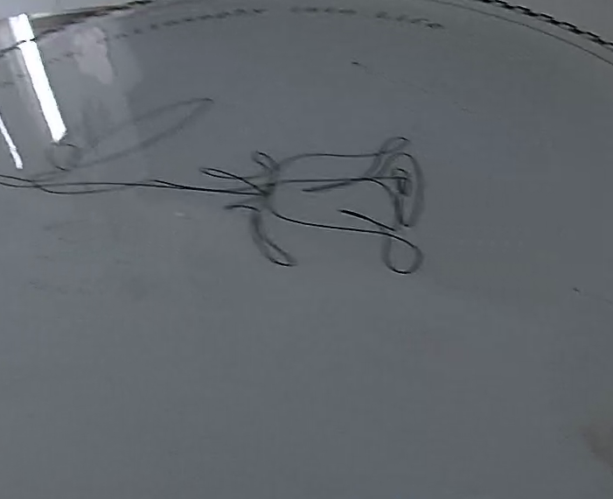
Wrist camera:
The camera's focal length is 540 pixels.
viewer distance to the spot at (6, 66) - 425 mm
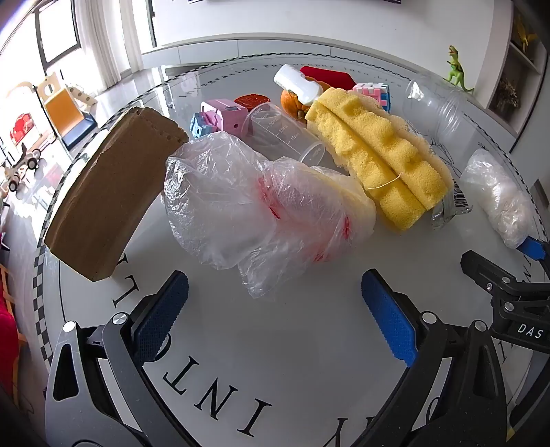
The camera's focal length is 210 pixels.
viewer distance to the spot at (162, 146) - 103 mm
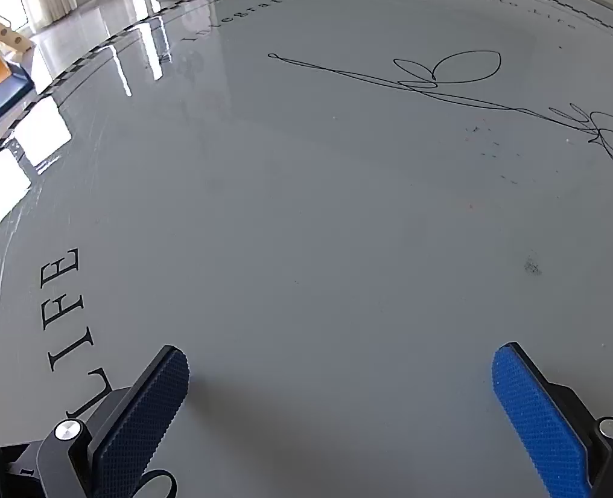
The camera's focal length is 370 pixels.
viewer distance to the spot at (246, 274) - 133 mm
